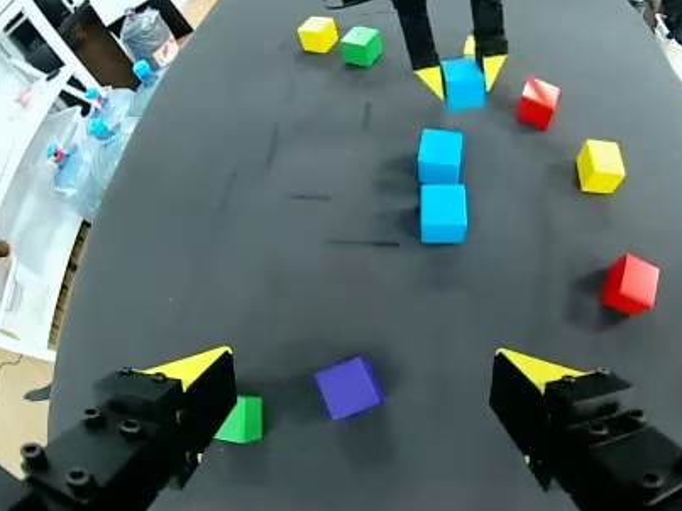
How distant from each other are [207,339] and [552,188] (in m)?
0.292

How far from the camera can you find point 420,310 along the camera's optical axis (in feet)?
0.762

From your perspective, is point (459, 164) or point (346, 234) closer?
point (459, 164)

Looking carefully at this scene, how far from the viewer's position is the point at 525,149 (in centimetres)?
25.5

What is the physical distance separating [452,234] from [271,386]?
0.532 feet

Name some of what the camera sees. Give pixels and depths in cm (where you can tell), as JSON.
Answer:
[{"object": "purple cube", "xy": [346, 388], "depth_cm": 19.7}, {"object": "green cube", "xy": [239, 417]}]

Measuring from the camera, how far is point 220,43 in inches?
16.17

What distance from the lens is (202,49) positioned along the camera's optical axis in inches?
16.35

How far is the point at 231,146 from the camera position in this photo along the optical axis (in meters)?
0.324

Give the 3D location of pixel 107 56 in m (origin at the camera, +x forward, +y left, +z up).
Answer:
(1.291, 1.195, 0.951)

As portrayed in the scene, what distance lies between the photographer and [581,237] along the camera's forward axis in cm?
22.1

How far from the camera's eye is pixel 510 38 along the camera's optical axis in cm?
30.6

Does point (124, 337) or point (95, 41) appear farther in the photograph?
point (95, 41)

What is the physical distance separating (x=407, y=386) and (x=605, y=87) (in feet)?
1.124

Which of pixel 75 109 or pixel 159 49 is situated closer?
pixel 75 109

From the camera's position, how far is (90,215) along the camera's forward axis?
3.696 ft

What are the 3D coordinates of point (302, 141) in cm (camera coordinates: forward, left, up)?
(30.6, 3.6, 10.2)

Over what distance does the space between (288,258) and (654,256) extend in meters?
0.291
